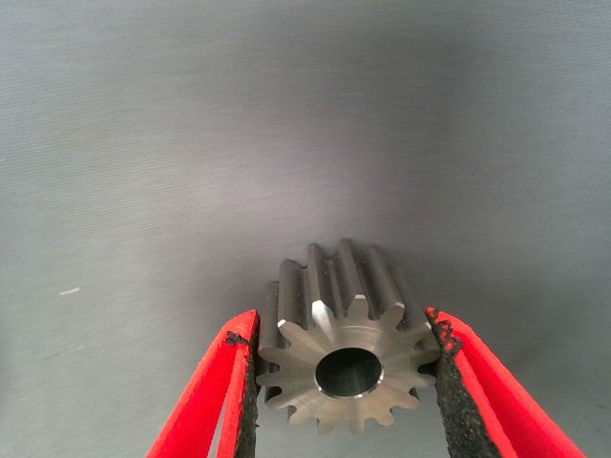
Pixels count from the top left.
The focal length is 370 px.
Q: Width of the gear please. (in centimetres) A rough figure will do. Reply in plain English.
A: I'd estimate 4 cm.
